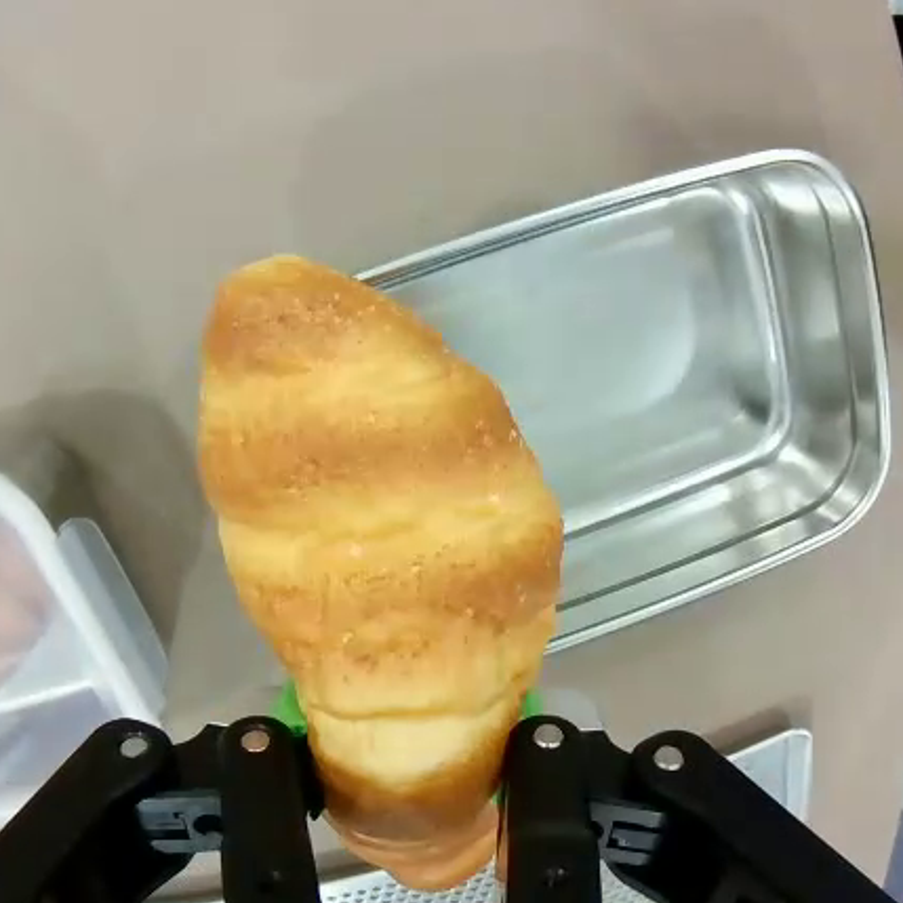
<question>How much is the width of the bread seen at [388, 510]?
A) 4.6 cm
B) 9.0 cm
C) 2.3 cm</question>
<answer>A</answer>
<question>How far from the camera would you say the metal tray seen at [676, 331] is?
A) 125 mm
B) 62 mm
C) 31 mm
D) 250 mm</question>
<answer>D</answer>
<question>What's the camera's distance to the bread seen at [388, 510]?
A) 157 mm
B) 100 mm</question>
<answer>B</answer>
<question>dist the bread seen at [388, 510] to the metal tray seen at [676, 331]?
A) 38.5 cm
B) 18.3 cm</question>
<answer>B</answer>
